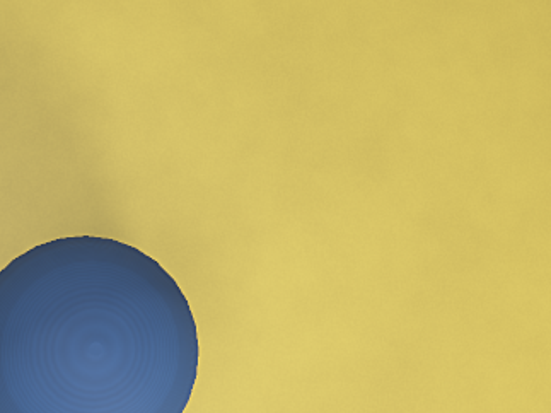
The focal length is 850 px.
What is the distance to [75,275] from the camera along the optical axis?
0.187 meters

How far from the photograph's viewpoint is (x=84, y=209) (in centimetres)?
24.1

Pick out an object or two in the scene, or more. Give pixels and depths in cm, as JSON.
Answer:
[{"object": "ball", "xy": [81, 355], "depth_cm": 17.9}]

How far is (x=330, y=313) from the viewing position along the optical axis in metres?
0.258

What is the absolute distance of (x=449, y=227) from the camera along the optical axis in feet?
0.905

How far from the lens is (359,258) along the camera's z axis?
0.867 feet
